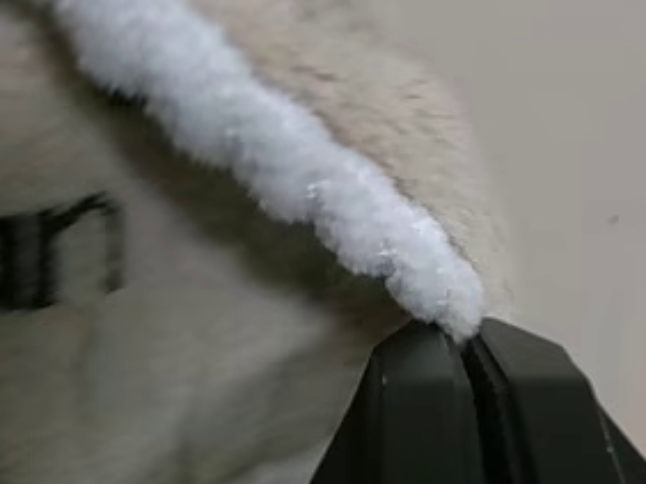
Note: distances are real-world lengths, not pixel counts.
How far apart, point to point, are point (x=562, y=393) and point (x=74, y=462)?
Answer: A string stretched from point (x=562, y=393) to point (x=74, y=462) would measure 1.9in.
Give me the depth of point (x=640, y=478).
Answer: Point (x=640, y=478) appears at a camera distance of 2.7in.
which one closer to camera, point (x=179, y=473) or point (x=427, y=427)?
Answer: Comparing point (x=179, y=473) with point (x=427, y=427), the nearer to the camera is point (x=427, y=427).
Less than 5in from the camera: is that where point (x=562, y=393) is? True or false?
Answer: true
